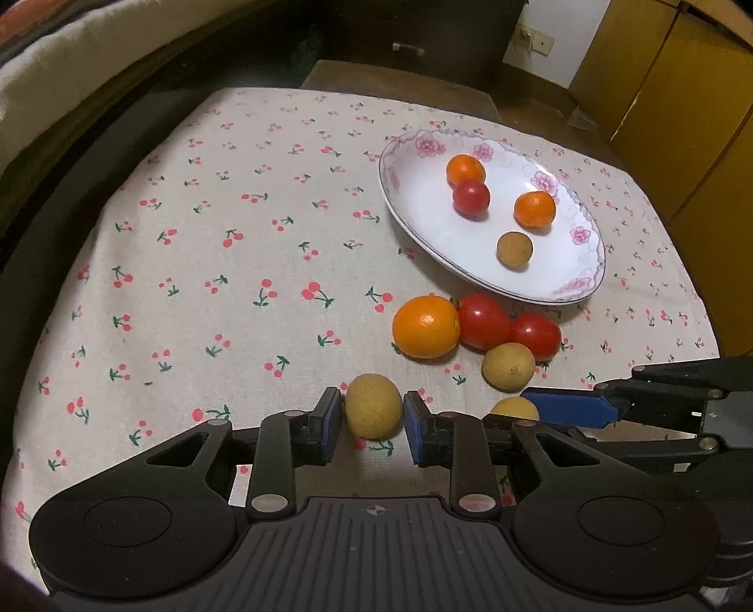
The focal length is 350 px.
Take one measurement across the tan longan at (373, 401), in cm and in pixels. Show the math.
Actual size ≈ 3.2 cm
Opposite edges: (371, 373), (376, 441)
Size in pixels = sqrt((376 - 371)^2 + (441 - 373)^2) = 68 px
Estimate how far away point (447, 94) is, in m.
0.43
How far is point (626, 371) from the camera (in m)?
0.22
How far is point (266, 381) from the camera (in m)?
0.17
